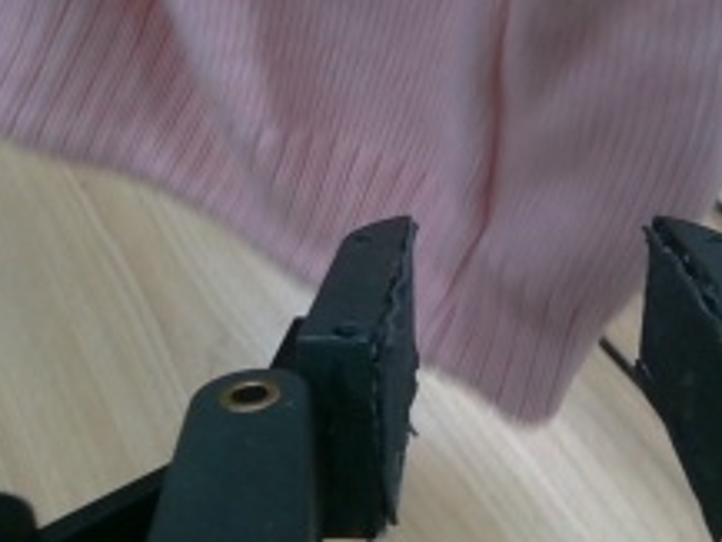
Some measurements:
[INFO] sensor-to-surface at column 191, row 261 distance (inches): 12.6
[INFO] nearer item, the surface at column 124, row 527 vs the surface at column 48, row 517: surface at column 124, row 527
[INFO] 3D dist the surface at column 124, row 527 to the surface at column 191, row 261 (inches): 10.1
